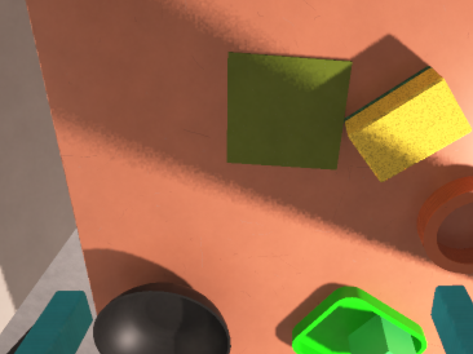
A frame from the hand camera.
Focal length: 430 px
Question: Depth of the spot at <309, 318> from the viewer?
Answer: 0.489 m

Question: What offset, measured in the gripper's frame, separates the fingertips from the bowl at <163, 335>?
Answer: 0.138 m to the left, 0.306 m down, 0.261 m forward

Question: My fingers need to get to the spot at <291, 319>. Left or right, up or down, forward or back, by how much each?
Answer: 0.012 m to the right, 0.287 m down, 0.265 m forward

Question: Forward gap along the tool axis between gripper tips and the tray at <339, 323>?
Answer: 0.262 m

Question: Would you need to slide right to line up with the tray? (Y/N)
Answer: Y

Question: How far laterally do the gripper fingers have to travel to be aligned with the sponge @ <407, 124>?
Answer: 0.105 m to the right

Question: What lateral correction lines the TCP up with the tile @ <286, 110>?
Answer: 0.007 m to the right

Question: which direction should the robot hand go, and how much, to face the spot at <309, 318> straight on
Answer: 0.032 m to the right, 0.277 m down

